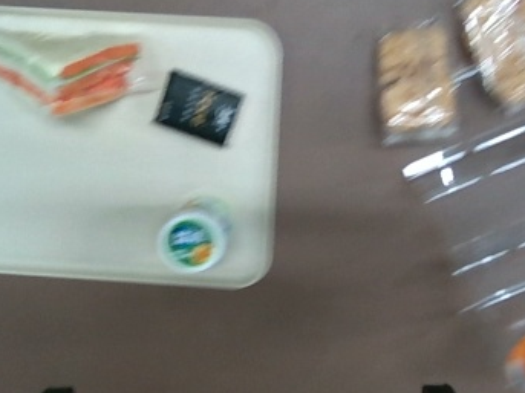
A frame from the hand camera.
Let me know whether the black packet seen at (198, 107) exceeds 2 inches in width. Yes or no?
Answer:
yes
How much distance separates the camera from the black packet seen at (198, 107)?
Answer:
about 55 centimetres
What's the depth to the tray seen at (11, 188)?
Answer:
about 60 centimetres
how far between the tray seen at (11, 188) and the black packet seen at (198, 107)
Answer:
about 22 centimetres
